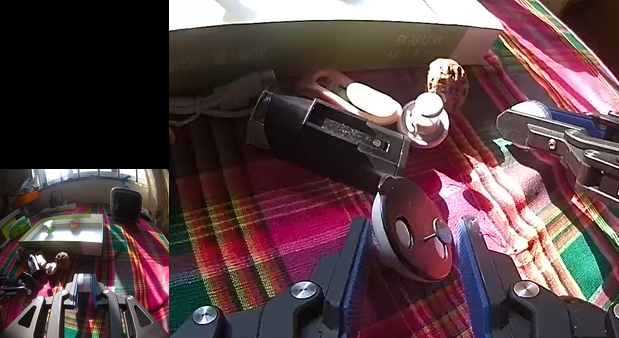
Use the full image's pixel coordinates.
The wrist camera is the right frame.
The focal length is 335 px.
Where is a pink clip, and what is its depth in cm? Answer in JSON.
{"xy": [360, 98], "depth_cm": 14.5}
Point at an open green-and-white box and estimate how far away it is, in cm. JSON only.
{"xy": [284, 43], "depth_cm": 14.0}
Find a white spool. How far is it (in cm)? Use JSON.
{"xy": [426, 119], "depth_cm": 15.9}
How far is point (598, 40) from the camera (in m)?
0.955
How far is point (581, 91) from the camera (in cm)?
31.1
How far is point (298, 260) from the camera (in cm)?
11.2
